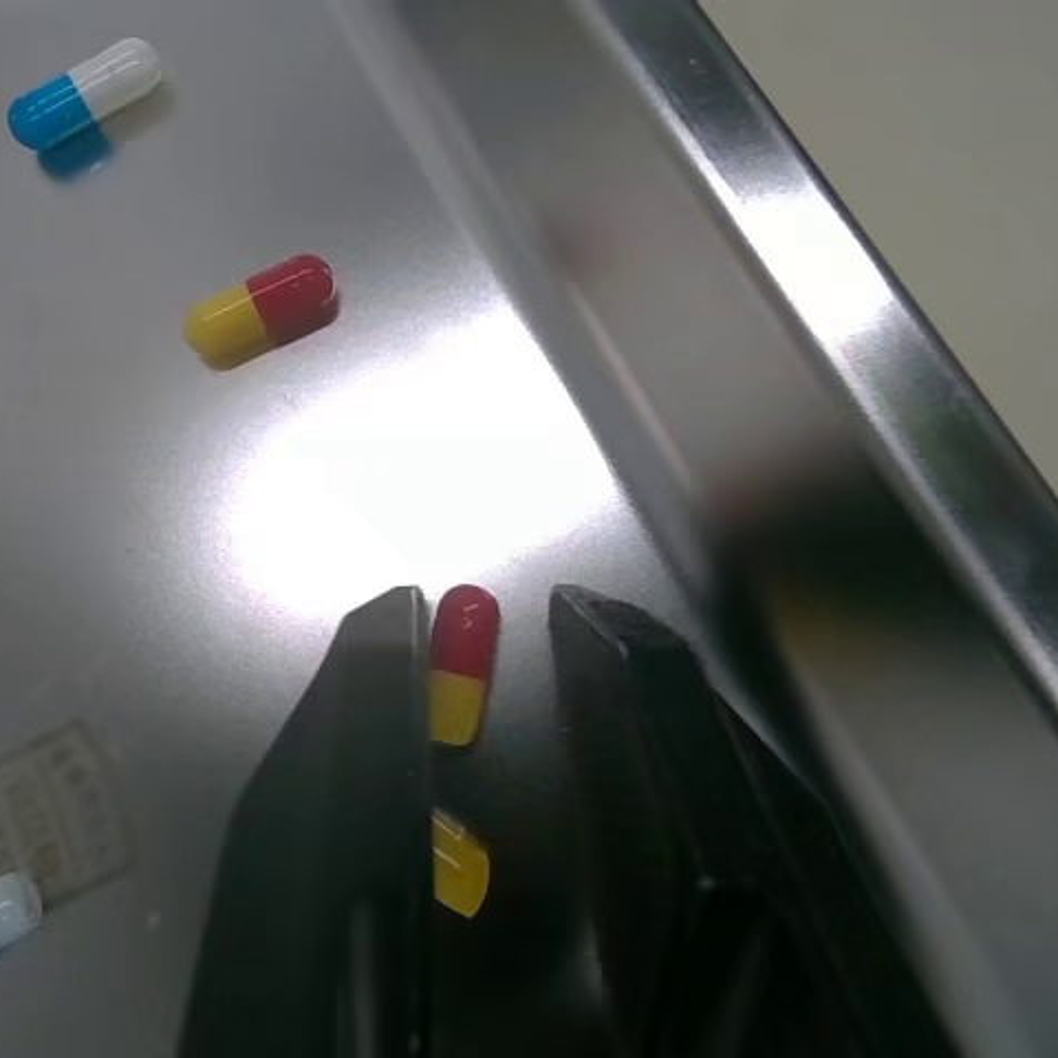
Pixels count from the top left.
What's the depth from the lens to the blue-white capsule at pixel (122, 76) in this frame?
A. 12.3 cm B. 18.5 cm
A. 12.3 cm

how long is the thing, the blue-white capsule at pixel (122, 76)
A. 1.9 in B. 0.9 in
B. 0.9 in

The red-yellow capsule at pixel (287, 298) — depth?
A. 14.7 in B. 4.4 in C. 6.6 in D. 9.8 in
B. 4.4 in

